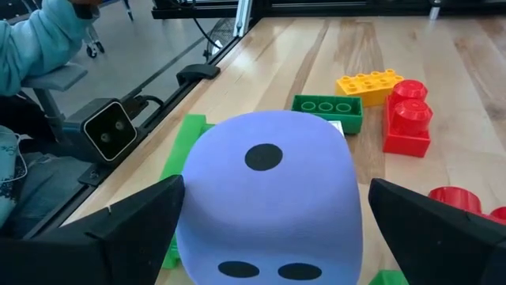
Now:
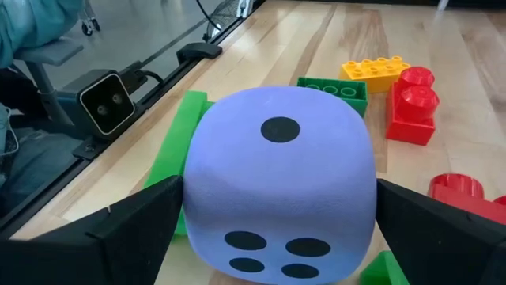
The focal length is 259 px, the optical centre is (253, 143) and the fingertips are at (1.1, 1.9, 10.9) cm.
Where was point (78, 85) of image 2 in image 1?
[82, 115]
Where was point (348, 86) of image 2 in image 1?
[343, 102]
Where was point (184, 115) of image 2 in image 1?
[183, 139]
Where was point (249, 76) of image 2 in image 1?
[247, 95]
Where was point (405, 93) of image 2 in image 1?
[398, 107]
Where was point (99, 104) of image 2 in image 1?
[102, 132]
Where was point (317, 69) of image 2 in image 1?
[313, 85]
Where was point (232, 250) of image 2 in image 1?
[227, 278]
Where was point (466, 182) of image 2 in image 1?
[463, 195]
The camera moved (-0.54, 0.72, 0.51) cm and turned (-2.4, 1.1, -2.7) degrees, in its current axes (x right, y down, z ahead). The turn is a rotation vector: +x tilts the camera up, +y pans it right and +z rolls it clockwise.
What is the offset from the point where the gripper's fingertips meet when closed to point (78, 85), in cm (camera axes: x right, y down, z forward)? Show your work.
Match in image 1: (82, 115)
Lens distortion: small
With the camera's turn undone = (82, 115) rotated by (2.4, -1.1, 2.7) degrees = (75, 95)
Disparity in y = 95 - 85 = 10 px
Pixels from centre = 95 - 143 = -48 px
Depth = (focal length * move down - pixels from centre * move ahead) / disparity = (259 * 0.72 - (-48) * 0.51) / 10 = (186.48 - (-24.48)) / 10 = 210.96 / 10 = 21.1 cm
Right of the camera = (x - centre x) * depth / focal length = (78 - 253) * 21.1 / 259 = -14.3 cm
Down from the camera = (y - centre y) * depth / focal length = (85 - 143) * 21.1 / 259 = -4.7 cm
From the fingertips = (right, down, depth) - fingertips = (-14.3, -4.7, 21.1) - (1.1, 1.9, 10.9) = (-15.4, -6.6, 10.2) cm
If I closed now, would that point be between the fingertips? no
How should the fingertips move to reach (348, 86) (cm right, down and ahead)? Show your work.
Match in image 1: (343, 102)
Lens distortion: small
With the camera's turn undone = (343, 102) rotated by (2.4, -1.1, 2.7) degrees = (340, 95)
Disparity in y = 95 - 86 = 9 px, too small to triangulate
Depth by eye: about 24.2 cm
Right of the camera = (x - centre x) * depth / focal length = (348 - 253) * 24.2 / 259 = 8.9 cm
Down from the camera = (y - centre y) * depth / focal length = (86 - 143) * 24.2 / 259 = -5.3 cm
From the fingertips = (right, down, depth) - fingertips = (8.9, -5.3, 24.2) - (1.1, 1.9, 10.9) = (7.8, -7.2, 13.3) cm
If I closed now, would that point be between the fingertips? no
